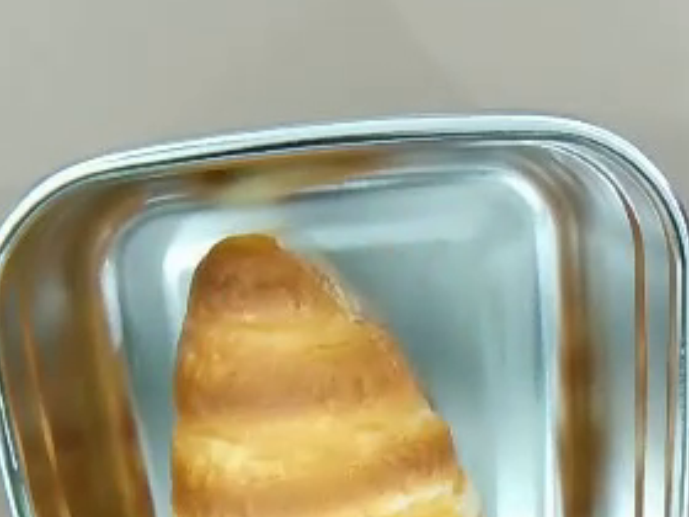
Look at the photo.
1. So how far away from us is the spot at pixel [210, 473] in this picture?
0.174 m from the camera.
2. What's the camera's distance to the open steel airtight container located at [670, 407]?
Somewhere near 0.159 m.
3. What's the distance from my viewpoint to the spot at pixel [577, 109]?
I'd say 0.202 m.
4. Give me the range from the camera to the spot at pixel [444, 404].
Approximately 0.209 m.
5. Please compare the spot at pixel [30, 402] and the spot at pixel [402, 3] and say which is nearer to the camera.
Closer: the spot at pixel [30, 402]
